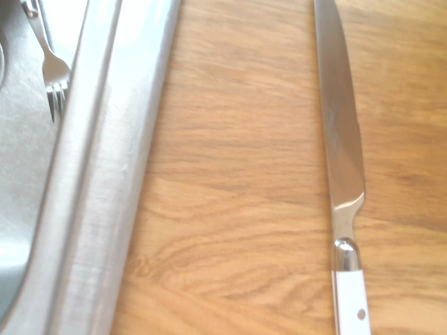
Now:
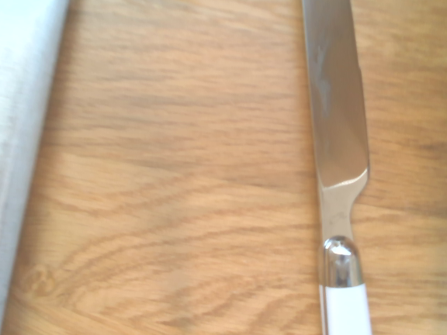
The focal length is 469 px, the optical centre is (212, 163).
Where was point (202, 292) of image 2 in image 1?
[250, 276]
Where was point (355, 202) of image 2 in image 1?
[356, 215]
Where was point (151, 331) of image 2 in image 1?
[215, 302]
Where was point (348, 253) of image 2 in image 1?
[351, 249]
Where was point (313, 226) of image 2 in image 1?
[327, 231]
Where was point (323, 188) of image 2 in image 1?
[334, 205]
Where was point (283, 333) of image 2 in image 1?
[306, 305]
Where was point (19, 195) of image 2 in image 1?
[131, 206]
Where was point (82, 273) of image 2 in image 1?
[168, 261]
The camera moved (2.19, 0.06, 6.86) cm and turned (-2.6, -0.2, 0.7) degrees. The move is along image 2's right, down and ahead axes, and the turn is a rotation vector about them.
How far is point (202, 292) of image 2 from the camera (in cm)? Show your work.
In image 1: (250, 276)
Lens distortion: small
Corrected for the turn = (250, 276) rotated by (2.6, 0.2, -0.7) degrees = (253, 253)
Parallax in x = 253 - 202 = 51 px
Pixels from centre = 253 - 212 = 41 px
Depth = (focal length * move right - pixels from centre * move ahead) / parallax = (469 * 2.19 - 41 * 6.86) / 51 = (1027.11 - 281.26) / 51 = 745.85 / 51 = 14.6 cm
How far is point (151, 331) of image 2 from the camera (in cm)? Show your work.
In image 1: (215, 302)
Lens distortion: small
Corrected for the turn = (215, 302) rotated by (2.6, 0.2, -0.7) degrees = (218, 279)
Parallax in x = 218 - 151 = 67 px
Pixels from centre = 218 - 212 = 6 px
Depth = (focal length * move right - pixels from centre * move ahead) / parallax = (469 * 2.19 - 6 * 6.86) / 67 = (1027.11 - 41.16) / 67 = 985.95 / 67 = 14.7 cm
